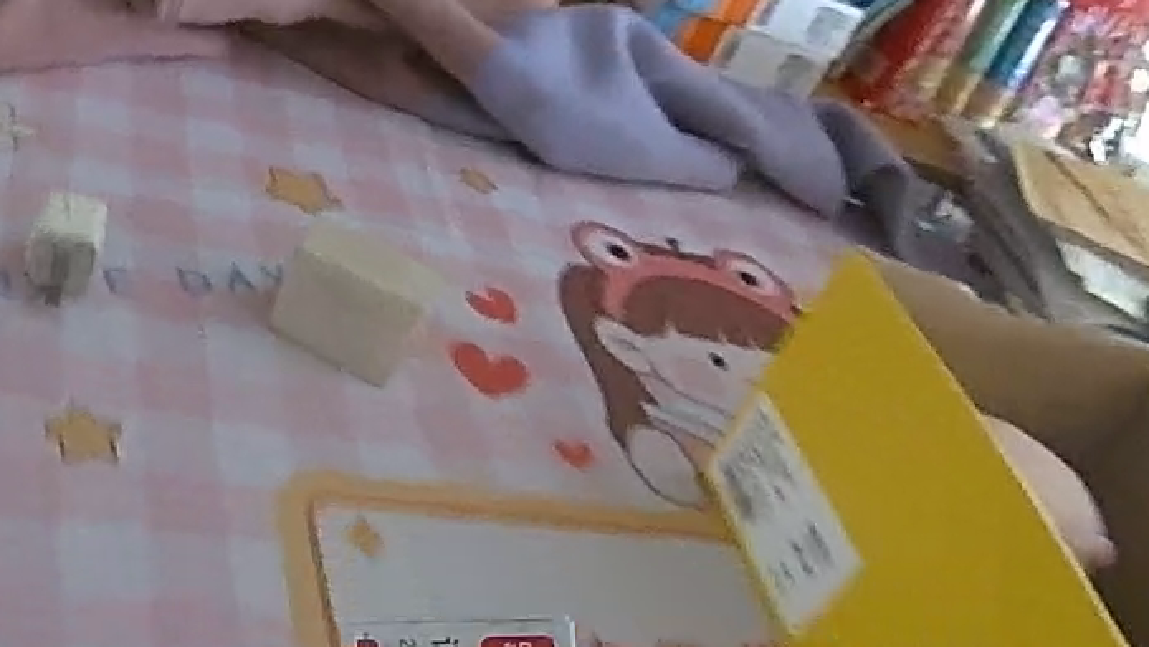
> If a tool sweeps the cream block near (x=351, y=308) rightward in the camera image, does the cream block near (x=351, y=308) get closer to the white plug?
No
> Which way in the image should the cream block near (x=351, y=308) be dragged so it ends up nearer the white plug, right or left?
Left
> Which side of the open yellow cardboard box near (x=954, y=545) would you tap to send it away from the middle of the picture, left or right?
Left
